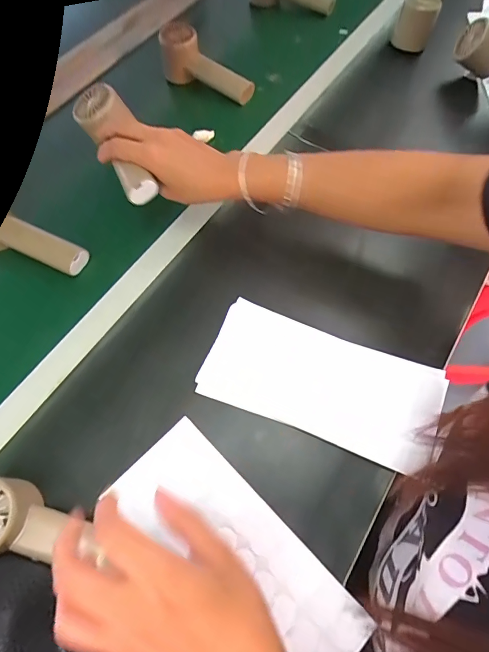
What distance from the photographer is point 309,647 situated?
28.5 cm

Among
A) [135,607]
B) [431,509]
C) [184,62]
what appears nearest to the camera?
[135,607]

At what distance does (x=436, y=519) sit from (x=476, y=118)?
596 millimetres

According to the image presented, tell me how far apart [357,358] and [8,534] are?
328mm

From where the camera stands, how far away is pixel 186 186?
15.59 inches

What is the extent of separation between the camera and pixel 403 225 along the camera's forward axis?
1.198 feet

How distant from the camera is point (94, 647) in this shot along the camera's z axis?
0.671 ft

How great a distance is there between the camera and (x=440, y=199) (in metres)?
0.328

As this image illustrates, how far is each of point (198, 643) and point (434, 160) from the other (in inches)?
14.56

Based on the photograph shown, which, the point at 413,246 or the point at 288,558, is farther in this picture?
the point at 413,246

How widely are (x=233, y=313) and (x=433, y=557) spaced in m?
0.265

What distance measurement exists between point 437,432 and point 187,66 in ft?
1.944

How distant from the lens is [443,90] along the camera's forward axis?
55.8 centimetres

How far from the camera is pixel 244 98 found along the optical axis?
0.553 m

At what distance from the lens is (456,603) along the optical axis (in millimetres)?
206

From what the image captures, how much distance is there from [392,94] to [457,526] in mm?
629

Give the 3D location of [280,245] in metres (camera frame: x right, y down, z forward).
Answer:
(0.043, -0.097, 0.465)

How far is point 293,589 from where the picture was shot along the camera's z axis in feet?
0.984

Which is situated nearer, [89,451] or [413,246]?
[89,451]

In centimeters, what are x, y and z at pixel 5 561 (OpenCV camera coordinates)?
(-17.7, 17.4, 28.5)

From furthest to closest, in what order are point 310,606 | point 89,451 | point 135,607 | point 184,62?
point 184,62
point 89,451
point 310,606
point 135,607

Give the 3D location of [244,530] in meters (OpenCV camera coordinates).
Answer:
(0.000, 0.169, 0.318)

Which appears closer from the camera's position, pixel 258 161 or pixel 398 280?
pixel 258 161
